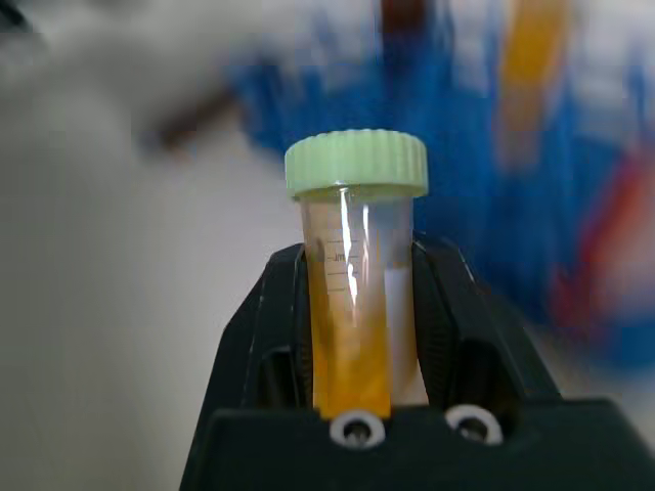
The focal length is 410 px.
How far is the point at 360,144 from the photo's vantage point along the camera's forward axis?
0.081 m

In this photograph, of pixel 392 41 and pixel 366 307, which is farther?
pixel 392 41

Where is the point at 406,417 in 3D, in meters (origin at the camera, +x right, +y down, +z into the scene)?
(0.012, 0.025, 0.057)

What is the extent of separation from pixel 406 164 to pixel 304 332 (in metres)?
0.040

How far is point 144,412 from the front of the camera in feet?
0.523

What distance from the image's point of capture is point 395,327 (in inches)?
3.44

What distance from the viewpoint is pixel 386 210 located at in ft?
0.281

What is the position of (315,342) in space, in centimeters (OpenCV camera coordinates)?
(-0.2, 2.1, 8.9)

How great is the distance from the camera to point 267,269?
0.292ft

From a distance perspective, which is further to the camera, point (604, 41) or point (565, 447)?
point (604, 41)

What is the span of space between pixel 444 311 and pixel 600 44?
17.2 centimetres

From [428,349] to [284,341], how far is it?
1.26 inches

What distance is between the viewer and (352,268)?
0.085 metres

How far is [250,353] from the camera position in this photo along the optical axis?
0.064 metres

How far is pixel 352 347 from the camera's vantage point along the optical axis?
0.086 m

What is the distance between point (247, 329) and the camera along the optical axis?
0.069m

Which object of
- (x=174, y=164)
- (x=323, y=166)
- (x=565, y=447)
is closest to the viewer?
(x=565, y=447)

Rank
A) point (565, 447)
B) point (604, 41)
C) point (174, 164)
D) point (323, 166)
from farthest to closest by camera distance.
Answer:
point (174, 164) > point (604, 41) > point (323, 166) > point (565, 447)

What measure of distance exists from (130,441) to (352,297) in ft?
0.408

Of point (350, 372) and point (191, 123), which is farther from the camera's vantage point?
point (191, 123)

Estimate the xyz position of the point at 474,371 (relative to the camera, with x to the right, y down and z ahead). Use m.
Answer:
(0.024, 0.020, 0.065)
